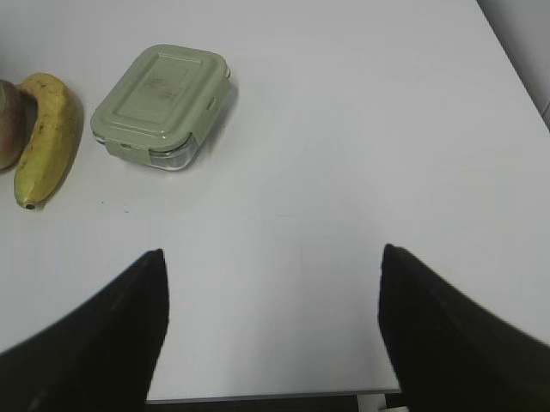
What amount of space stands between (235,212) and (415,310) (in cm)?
31.2

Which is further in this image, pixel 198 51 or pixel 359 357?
pixel 198 51

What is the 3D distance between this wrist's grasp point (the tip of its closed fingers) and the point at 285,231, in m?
0.264

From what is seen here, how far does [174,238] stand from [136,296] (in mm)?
298

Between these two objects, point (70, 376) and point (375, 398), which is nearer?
point (70, 376)

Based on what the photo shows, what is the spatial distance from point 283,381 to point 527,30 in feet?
1.601

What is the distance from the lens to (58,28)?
0.583 m

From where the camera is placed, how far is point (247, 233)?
0.385m

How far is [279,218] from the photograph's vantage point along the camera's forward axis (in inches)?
15.47

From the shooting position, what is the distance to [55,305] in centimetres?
35.3

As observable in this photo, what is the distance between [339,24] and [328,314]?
0.392 metres

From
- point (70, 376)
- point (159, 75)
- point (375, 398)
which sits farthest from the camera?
point (159, 75)

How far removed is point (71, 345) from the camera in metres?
0.074

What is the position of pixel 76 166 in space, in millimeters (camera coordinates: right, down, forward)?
(-208, -25, 441)

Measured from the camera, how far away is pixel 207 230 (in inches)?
15.30

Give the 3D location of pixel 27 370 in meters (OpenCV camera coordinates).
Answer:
(-0.039, 0.028, 0.066)

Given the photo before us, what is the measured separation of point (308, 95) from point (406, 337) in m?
0.411

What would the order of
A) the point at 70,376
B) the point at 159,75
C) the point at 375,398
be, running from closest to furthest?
the point at 70,376 < the point at 375,398 < the point at 159,75

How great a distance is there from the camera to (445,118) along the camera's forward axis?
17.97 inches

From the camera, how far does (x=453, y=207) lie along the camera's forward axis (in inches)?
15.42

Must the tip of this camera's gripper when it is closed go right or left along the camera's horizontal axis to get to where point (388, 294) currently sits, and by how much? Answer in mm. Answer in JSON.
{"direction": "right", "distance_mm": 31}

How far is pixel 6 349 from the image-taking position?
0.331m

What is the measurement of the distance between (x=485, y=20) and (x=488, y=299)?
39.1 cm

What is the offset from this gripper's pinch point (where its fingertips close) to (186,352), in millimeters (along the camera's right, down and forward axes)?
(-69, 100, 206)

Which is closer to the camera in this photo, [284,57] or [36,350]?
[36,350]

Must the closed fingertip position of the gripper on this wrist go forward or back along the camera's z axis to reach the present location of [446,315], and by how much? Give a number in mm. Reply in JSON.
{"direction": "back", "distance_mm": 38}

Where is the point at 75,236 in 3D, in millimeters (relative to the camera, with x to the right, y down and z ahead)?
(-186, 43, 391)
